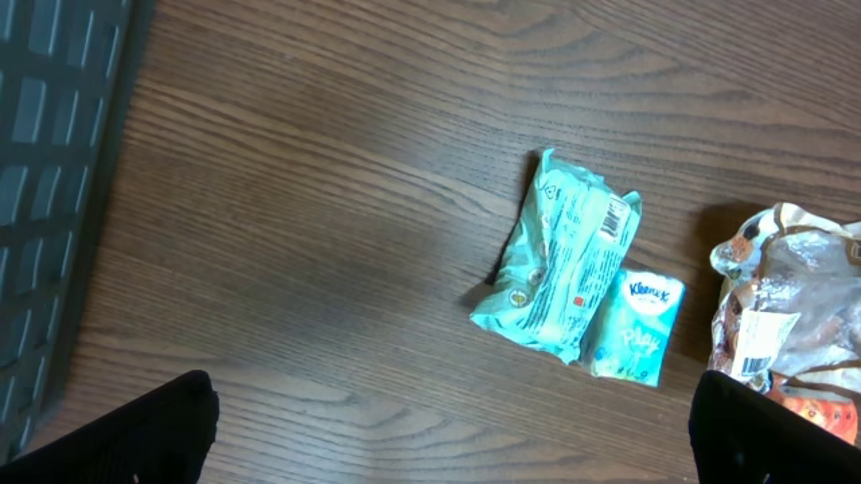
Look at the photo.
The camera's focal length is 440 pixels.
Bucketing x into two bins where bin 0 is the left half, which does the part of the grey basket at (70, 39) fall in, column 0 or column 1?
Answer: Column 0
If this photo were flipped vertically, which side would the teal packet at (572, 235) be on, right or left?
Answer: Right
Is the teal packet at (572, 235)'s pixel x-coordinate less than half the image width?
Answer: No
